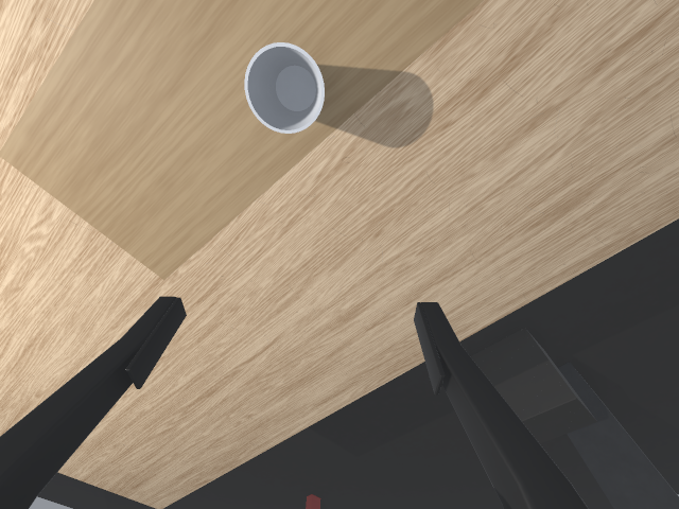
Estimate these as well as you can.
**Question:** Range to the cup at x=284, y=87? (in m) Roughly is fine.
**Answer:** 0.35 m.

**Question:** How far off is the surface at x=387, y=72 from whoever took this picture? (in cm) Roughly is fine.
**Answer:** 34 cm.

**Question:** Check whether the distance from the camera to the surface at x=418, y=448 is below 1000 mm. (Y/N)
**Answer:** N.

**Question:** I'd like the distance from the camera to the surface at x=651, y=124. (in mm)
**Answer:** 365 mm.

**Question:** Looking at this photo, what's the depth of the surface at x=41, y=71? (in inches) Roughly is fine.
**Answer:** 14 in.

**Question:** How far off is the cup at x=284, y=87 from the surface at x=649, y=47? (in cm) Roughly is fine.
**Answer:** 40 cm.

